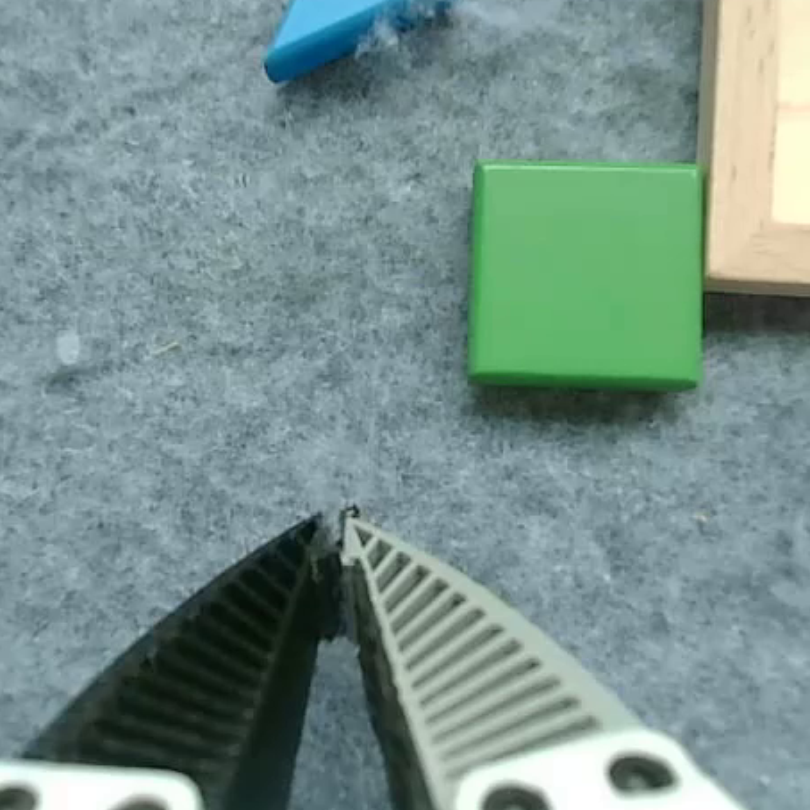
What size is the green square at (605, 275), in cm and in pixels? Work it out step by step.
Real size ≈ 3.5 cm
Edges: (470, 274), (702, 277)
Size in pixels = sqrt((702 - 470)^2 + (277 - 274)^2) = 232 px
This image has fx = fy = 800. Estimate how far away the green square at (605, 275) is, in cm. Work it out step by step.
Distance from the camera = focal length * real size / size in pixels = 800 * 3.5 / 232 = 12.1 cm
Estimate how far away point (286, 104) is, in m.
0.140
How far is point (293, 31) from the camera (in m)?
0.130
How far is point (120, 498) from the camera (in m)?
0.137
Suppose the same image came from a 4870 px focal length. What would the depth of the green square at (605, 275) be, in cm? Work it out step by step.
Distance from the camera = focal length * real size / size in pixels = 4870 * 3.5 / 232 = 73.5 cm
